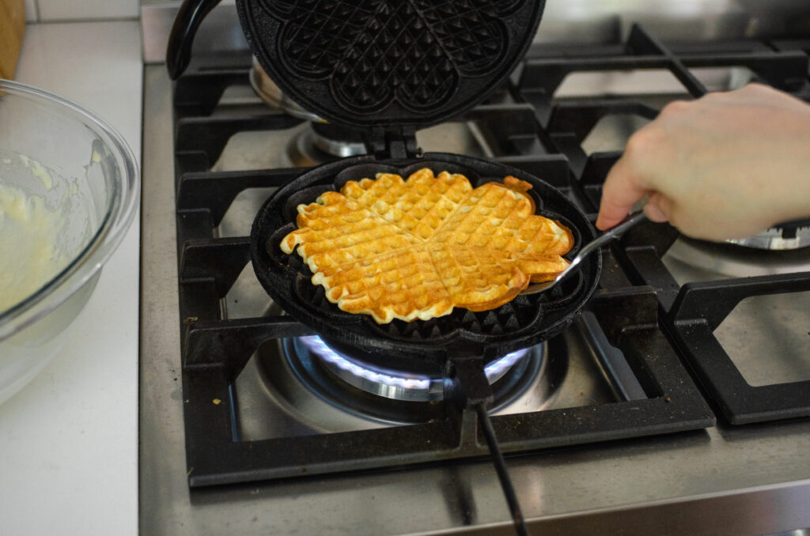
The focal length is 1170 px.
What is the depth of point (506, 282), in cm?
70.4
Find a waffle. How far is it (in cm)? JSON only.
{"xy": [426, 243], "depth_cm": 76.3}
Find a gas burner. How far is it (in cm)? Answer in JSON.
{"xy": [401, 384], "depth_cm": 69.0}
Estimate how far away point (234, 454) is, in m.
0.62
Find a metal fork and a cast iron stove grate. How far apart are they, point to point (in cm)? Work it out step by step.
Metal fork: at (588, 251), depth: about 70.1 cm
Cast iron stove grate: at (413, 440), depth: about 63.9 cm
Offset across the image: about 14.8 cm
Depth offset = 70.1 - 63.9 = 6.2 cm
Distance = sqrt(offset across the image^2 + depth offset^2) = sqrt(14.8^2 + 6.2^2) = 16.0 cm
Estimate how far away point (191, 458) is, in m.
0.62
